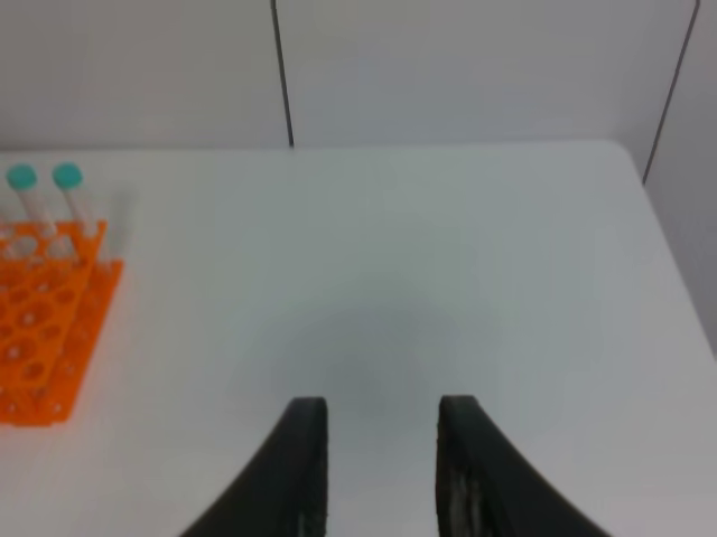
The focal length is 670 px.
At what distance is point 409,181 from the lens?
2.265 feet

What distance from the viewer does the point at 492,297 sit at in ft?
1.882

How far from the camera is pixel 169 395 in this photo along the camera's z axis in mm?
520

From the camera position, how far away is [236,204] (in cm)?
67.9

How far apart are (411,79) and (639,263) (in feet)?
0.916

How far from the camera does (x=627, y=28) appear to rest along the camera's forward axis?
63.6 centimetres

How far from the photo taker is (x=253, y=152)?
73.9cm

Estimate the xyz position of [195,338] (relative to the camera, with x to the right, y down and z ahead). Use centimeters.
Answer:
(-13.3, 5.4, 55.8)

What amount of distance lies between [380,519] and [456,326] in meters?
0.175

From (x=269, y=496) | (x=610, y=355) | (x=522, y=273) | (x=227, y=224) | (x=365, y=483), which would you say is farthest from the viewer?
(x=227, y=224)

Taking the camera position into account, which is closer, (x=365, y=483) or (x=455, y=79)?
(x=365, y=483)

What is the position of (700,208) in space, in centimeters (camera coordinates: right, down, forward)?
(37.4, -7.0, 74.2)

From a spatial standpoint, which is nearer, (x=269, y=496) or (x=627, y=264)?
(x=269, y=496)

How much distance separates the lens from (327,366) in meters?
0.531

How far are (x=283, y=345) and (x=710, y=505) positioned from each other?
32.0 centimetres

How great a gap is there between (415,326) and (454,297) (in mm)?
47

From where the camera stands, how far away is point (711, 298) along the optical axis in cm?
79.2

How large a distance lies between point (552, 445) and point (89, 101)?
56.3 centimetres

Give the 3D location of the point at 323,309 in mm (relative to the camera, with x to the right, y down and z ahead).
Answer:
(-28, 31, 574)

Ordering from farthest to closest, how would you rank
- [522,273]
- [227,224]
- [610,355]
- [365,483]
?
[227,224], [522,273], [610,355], [365,483]

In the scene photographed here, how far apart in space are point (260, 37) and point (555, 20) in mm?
276

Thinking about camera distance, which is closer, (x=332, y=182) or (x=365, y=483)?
(x=365, y=483)

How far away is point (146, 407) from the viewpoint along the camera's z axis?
1.682 feet
